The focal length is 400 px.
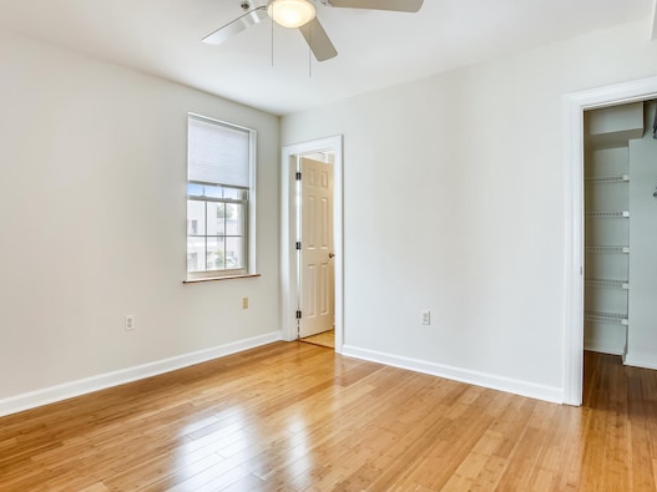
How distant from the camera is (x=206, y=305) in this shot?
3.64 meters

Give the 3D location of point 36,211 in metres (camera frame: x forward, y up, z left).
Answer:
(2.56, 0.23, 1.96)

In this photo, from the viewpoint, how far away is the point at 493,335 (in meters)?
3.09

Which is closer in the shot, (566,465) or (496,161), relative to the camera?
(566,465)

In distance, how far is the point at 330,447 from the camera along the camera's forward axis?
215cm

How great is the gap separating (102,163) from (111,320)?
120cm

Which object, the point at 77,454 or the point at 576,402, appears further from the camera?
the point at 576,402

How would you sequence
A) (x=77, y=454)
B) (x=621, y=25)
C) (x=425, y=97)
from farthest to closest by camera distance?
(x=425, y=97)
(x=621, y=25)
(x=77, y=454)

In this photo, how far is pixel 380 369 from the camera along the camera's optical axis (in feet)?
11.4

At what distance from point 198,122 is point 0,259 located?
193 centimetres

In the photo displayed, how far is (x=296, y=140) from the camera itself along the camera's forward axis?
4257 millimetres

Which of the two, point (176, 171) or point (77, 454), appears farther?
point (176, 171)

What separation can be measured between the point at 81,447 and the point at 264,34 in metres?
2.68

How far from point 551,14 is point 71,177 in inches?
130

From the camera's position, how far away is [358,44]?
274 centimetres

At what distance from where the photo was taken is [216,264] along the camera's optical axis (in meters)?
3.81

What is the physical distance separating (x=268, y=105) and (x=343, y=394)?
9.26 feet

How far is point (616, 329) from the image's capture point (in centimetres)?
406

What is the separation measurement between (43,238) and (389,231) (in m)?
2.67

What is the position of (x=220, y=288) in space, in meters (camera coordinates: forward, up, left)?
(3.75, -0.40, 1.04)

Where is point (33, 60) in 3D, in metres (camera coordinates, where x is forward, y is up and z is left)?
(2.54, 1.24, 1.97)

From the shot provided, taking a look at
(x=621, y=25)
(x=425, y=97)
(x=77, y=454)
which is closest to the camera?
(x=77, y=454)

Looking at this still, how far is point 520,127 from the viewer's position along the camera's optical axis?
2.96m
